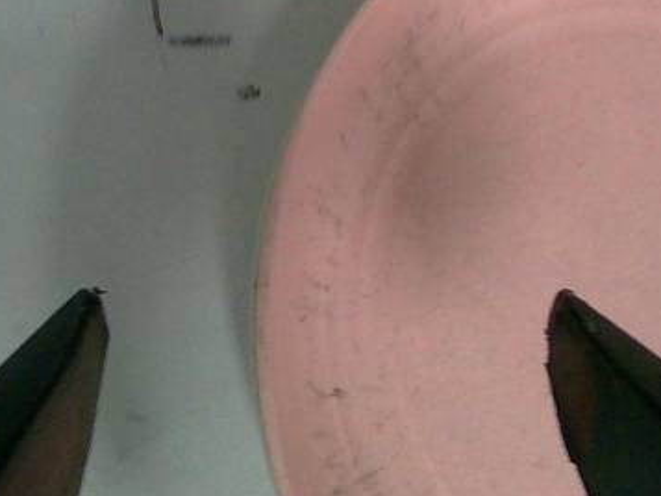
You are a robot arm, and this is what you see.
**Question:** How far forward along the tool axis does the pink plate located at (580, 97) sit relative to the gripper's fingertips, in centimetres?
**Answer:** Approximately 10.0 cm.

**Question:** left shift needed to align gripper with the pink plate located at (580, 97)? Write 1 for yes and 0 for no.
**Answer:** 0

